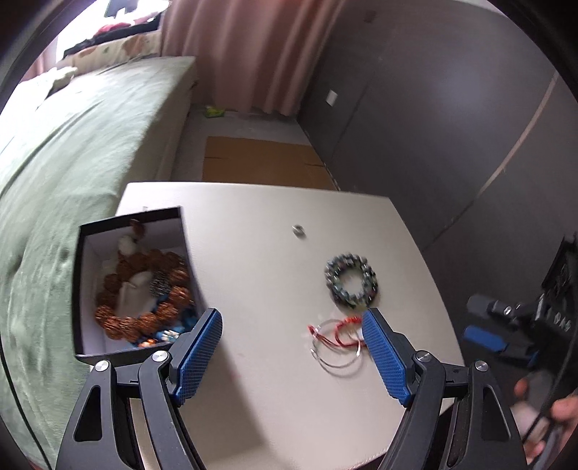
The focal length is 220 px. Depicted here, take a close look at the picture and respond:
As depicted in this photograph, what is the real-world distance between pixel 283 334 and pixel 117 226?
0.602 ft

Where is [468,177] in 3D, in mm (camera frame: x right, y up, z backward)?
(524, 217, -472)

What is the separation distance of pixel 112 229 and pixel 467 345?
83.2 cm

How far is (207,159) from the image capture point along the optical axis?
0.997m

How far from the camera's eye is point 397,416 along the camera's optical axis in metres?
0.170

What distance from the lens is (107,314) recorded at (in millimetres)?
130

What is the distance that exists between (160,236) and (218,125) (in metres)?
1.352

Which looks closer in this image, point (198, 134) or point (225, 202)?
point (225, 202)

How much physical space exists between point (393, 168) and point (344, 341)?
2.527 ft

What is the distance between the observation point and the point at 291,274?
0.789 feet

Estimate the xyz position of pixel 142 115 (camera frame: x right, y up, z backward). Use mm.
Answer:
(-346, 317, -362)

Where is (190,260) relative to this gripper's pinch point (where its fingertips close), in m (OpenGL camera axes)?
(-0.073, 0.028, -0.020)

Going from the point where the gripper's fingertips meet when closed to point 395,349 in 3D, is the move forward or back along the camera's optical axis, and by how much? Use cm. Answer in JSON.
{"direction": "back", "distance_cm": 5.5}

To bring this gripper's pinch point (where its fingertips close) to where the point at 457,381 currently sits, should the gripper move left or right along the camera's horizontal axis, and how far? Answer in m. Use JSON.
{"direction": "right", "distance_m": 0.063}

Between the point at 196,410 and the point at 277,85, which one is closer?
the point at 196,410

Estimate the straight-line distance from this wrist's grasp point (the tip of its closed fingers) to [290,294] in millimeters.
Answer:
96

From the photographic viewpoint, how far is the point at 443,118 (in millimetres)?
508

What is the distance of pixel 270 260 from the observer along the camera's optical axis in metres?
0.243

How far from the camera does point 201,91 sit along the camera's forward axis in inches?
44.57

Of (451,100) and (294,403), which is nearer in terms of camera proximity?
(294,403)

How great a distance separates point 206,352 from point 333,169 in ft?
3.973

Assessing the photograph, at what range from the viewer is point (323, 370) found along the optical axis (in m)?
0.188

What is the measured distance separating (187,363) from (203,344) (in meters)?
0.016

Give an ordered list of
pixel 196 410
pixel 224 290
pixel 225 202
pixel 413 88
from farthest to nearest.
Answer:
pixel 413 88
pixel 225 202
pixel 224 290
pixel 196 410

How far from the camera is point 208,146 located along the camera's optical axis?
3.488ft

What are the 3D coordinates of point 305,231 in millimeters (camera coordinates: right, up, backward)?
(18, 24, -282)

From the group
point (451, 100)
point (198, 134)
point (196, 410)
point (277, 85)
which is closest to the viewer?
point (196, 410)
